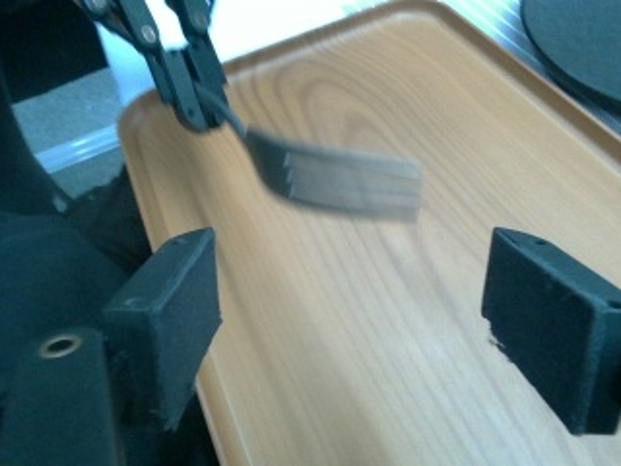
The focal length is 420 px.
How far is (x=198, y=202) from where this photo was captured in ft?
0.850

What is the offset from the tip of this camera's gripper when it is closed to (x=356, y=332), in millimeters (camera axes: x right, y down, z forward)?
(13, 42, 93)

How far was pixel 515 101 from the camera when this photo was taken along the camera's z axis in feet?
0.909

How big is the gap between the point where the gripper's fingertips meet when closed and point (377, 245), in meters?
0.121

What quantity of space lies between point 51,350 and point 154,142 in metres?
0.247

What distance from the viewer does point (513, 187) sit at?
0.241 m

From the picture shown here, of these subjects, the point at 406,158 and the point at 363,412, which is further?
the point at 406,158

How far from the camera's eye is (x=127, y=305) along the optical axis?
0.071 metres

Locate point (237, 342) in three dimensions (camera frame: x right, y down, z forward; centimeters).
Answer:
(-3.6, 5.4, 21.0)

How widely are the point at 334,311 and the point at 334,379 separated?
0.033m

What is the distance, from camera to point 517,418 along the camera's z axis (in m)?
0.178

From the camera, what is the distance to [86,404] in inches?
2.18

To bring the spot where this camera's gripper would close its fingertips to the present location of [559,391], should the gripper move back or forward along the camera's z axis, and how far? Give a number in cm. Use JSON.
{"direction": "back", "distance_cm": 3.5}

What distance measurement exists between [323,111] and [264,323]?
15.4 centimetres

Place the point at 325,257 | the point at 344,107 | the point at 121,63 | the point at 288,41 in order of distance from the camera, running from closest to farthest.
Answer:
the point at 325,257, the point at 344,107, the point at 288,41, the point at 121,63

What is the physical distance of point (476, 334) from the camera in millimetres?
199

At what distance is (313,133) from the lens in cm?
28.1

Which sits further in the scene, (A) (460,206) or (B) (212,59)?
(A) (460,206)

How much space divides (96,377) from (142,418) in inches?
0.69

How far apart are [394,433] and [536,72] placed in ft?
0.796

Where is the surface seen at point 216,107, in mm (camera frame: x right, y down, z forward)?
(-45, -60, 201)

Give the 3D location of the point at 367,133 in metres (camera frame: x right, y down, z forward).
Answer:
(0.037, -0.065, 0.276)

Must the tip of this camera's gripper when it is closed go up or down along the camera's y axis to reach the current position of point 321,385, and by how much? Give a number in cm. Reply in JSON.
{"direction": "down", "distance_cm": 6.4}

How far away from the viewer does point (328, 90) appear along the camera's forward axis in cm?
30.2

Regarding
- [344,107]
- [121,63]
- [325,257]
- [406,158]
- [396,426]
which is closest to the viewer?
[396,426]

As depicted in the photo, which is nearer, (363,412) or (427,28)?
(363,412)
